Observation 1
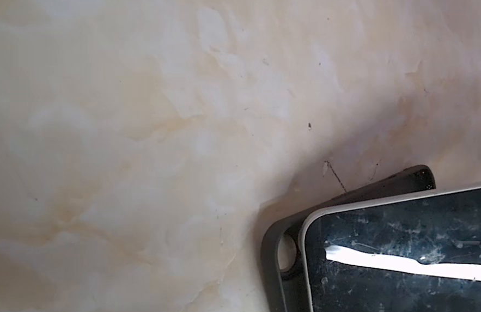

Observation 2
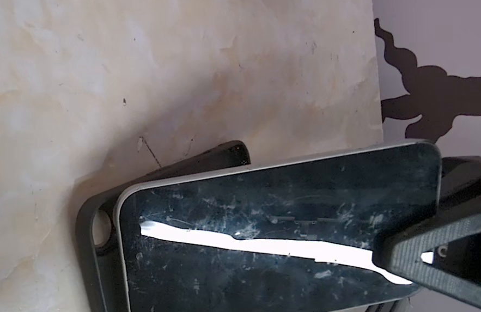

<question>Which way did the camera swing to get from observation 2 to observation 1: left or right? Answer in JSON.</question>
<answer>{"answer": "left"}</answer>
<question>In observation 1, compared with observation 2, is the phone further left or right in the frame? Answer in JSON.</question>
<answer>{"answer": "right"}</answer>
